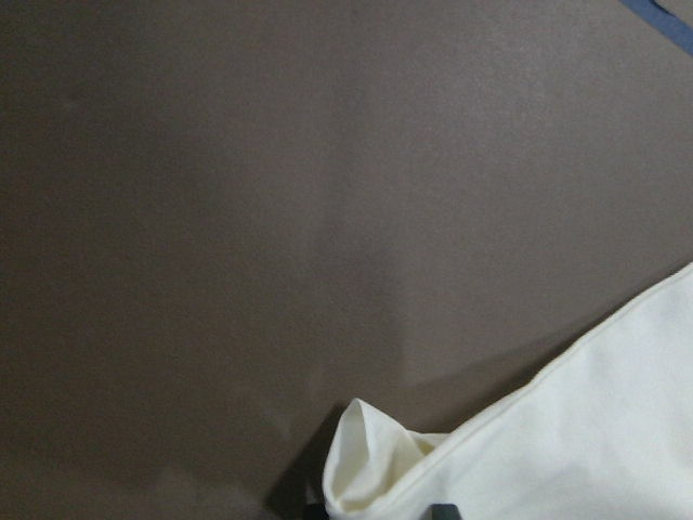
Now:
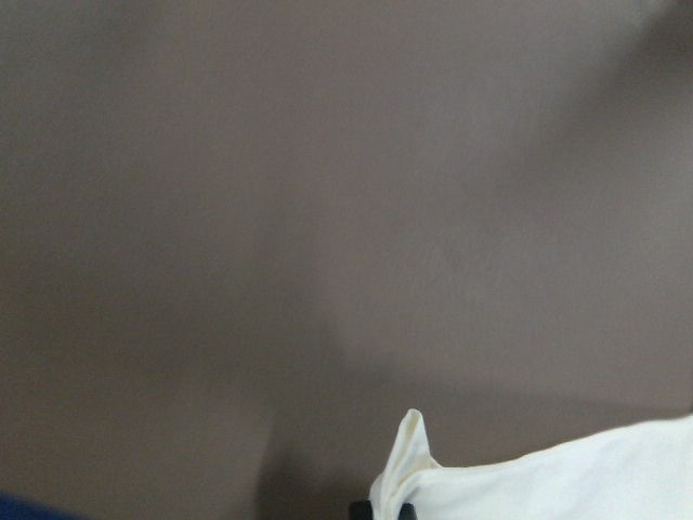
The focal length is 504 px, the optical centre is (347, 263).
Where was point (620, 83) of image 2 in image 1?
out of view
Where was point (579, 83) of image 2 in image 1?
out of view
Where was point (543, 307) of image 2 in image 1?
out of view
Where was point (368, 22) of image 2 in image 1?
out of view
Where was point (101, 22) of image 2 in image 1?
out of view
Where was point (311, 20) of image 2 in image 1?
out of view
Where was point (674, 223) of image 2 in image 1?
out of view
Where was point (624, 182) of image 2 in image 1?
out of view
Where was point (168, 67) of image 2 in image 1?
out of view
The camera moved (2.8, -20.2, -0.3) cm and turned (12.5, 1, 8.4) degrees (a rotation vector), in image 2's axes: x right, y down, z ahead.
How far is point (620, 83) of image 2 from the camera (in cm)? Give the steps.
Match in image 1: out of view, so can't triangulate
Estimated depth: about 30.1 cm
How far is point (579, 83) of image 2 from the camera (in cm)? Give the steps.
Match in image 1: out of view, so can't triangulate
Estimated depth: about 29.2 cm
